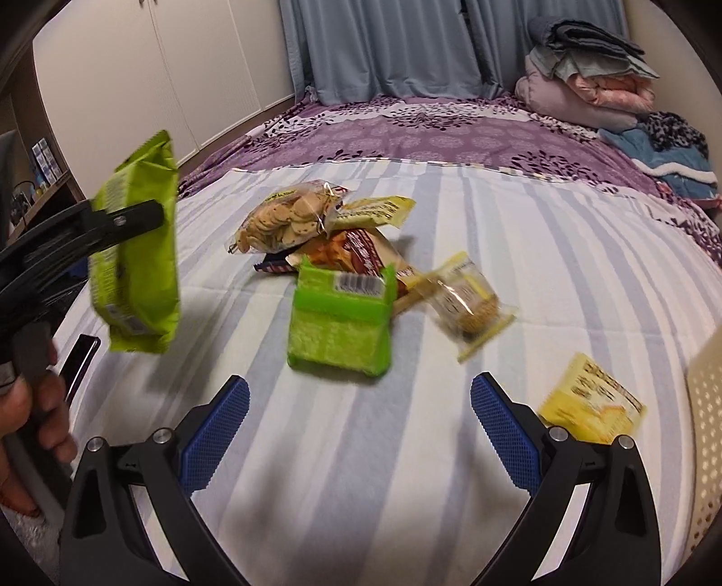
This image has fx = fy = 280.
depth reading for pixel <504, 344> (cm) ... 16.7
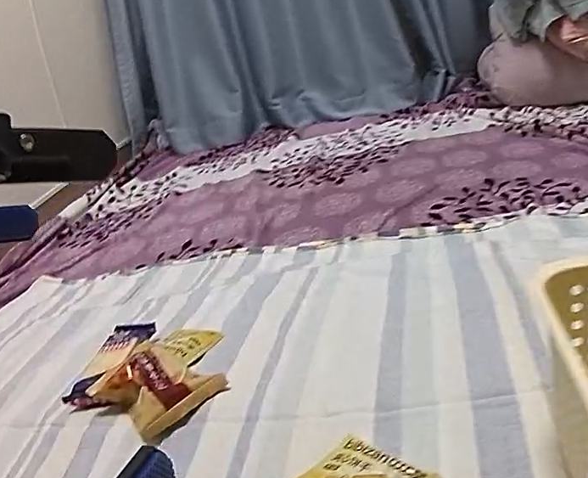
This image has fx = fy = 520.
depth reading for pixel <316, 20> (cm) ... 151.7
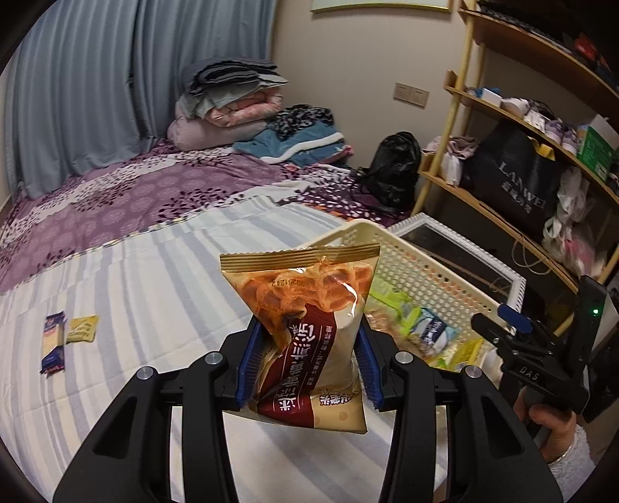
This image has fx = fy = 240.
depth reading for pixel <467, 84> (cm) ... 58.8
